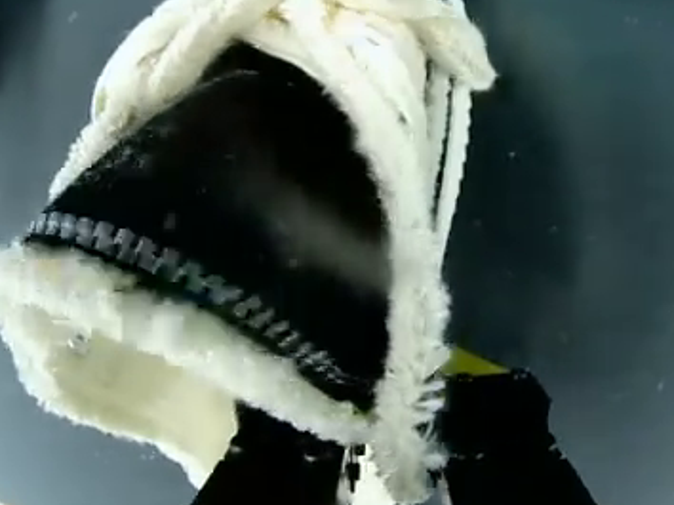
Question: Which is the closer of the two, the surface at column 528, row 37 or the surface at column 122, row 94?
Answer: The surface at column 122, row 94

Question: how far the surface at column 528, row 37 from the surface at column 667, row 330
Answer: Approx. 15cm

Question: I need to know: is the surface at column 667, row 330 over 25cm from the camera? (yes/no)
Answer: No

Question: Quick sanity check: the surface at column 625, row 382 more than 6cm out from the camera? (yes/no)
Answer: Yes

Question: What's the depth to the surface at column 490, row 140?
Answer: Approx. 14cm

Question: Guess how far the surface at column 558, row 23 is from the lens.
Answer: Approx. 13cm

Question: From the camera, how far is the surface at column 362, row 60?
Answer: Approx. 7cm

